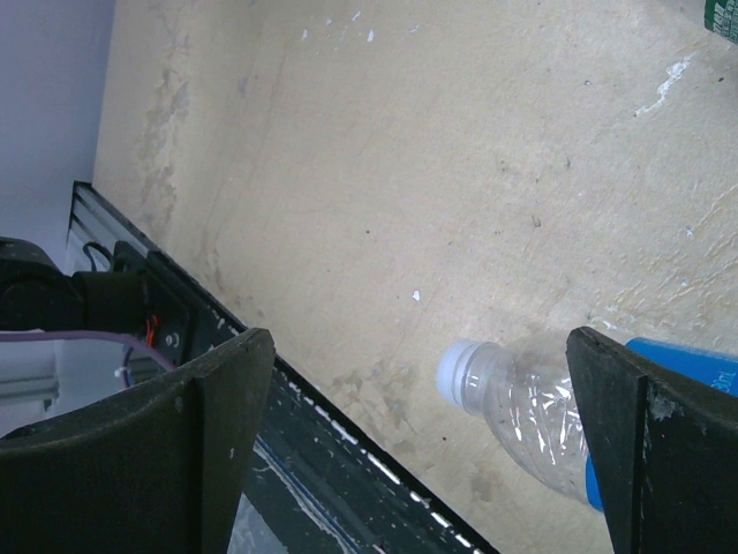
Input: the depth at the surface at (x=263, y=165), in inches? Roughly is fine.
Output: 16
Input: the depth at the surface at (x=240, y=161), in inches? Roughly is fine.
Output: 17
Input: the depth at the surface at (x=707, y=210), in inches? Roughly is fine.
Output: 7
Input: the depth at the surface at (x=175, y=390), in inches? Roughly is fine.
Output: 4
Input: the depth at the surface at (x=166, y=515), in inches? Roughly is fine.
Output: 4
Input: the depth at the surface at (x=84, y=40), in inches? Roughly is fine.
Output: 26
